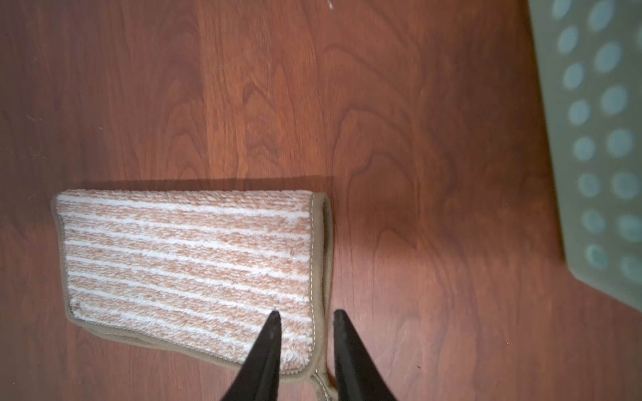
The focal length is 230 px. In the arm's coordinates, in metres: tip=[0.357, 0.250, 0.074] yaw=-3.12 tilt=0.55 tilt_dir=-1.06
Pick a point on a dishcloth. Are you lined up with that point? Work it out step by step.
Dishcloth: at (181, 266)
Spot straight below the gripper: (339, 280)
Error right in the picture ≈ -0.127 m
Error up in the picture ≈ 0.001 m
Picture right, in the arm's axes = (cos(yaw), sin(yaw)) = (cos(-3.12), sin(-3.12)) = (-1.000, -0.022)
Picture up, in the arm's axes = (-sin(yaw), cos(yaw)) = (0.022, -1.000)
Move = error right * picture right + error up * picture up = -0.127 * (-1.000, -0.022) + 0.001 * (0.022, -1.000) = (0.127, 0.002) m
New position = tip + move = (0.357, 0.250) + (0.127, 0.002) = (0.484, 0.252) m
Distance to move = sqrt(0.127^2 + 0.002^2) = 0.127 m
Lined up (within 0.02 m)? 0.127 >= 0.02, so no
